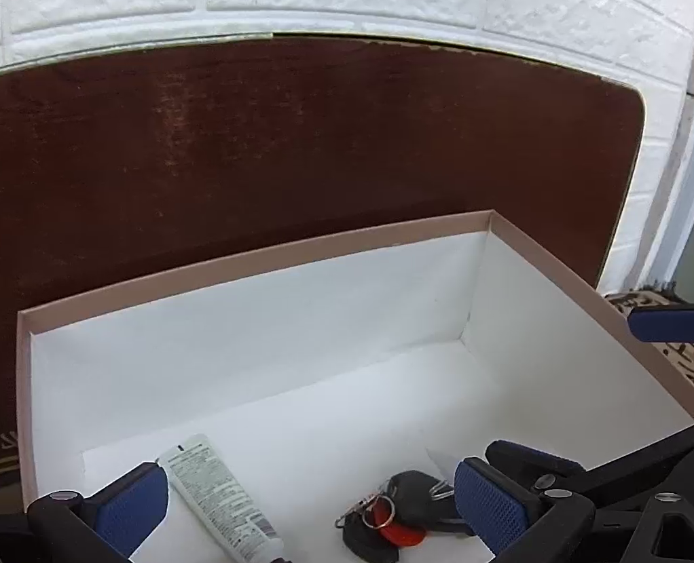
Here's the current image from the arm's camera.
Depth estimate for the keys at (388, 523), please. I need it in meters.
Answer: 0.256
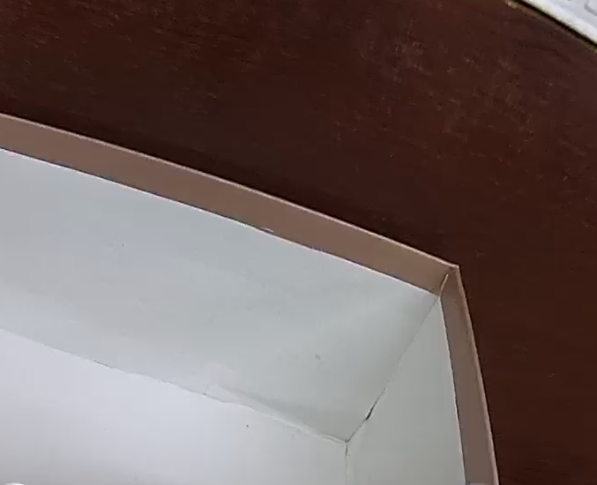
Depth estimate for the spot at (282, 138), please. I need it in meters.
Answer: 0.260
